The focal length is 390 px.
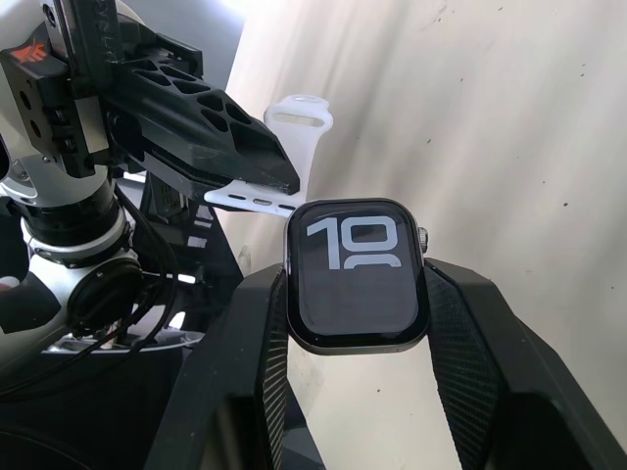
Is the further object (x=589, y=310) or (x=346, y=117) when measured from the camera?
(x=346, y=117)

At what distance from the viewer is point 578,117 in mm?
121

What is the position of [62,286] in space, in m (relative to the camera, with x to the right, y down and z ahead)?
(-0.193, 0.041, 0.290)

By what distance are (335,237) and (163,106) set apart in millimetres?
69

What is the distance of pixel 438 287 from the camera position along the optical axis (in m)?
0.088

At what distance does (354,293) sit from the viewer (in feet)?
0.311

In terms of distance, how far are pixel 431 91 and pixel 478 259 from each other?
90mm

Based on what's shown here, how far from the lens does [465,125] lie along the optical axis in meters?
0.162

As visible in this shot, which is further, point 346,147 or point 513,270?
point 346,147

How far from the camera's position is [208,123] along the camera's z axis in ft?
0.375

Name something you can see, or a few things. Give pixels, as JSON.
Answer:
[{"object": "white strap", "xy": [302, 145]}]

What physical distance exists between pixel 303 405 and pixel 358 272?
16.3 cm

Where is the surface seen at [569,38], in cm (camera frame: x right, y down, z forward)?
(8.7, -6.6, 12.9)

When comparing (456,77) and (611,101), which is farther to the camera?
(456,77)

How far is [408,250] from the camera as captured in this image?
0.099m

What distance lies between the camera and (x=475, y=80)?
16.2 centimetres

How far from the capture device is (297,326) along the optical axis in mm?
92

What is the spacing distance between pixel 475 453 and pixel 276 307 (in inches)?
1.76
